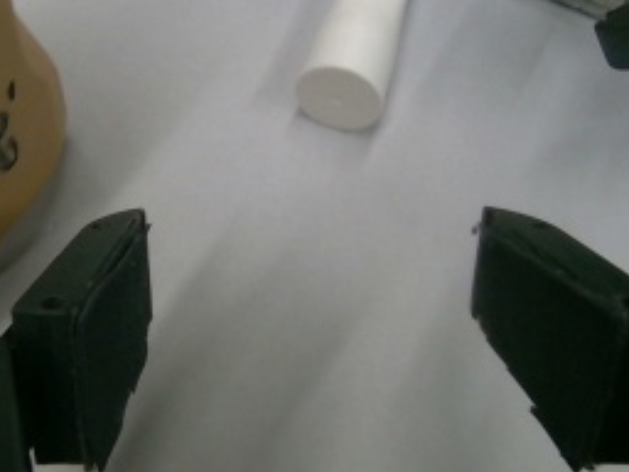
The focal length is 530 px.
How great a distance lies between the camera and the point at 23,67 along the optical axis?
0.334 ft

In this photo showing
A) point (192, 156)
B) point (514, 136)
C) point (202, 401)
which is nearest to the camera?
point (202, 401)

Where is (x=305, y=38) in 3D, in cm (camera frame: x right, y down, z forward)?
(-0.3, -6.3, 16.7)

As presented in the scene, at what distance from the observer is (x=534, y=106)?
0.17 m

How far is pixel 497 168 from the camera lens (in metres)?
0.16

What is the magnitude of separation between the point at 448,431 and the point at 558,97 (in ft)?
0.36

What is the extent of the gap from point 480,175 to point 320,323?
0.07m

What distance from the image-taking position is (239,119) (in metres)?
0.15

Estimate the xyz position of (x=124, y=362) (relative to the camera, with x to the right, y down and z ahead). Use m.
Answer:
(-0.028, 0.019, 0.077)

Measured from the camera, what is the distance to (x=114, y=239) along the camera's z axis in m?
0.08

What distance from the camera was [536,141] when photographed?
16.6 centimetres

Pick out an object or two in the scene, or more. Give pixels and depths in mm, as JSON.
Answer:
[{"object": "tube", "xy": [362, 18], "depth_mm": 144}]

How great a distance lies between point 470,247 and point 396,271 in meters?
0.02

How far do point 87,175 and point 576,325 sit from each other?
0.12 meters

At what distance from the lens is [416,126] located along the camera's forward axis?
16.1 cm

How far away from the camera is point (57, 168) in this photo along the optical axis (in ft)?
0.44

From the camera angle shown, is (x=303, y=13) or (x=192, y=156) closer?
(x=192, y=156)

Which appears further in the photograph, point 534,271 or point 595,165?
point 595,165
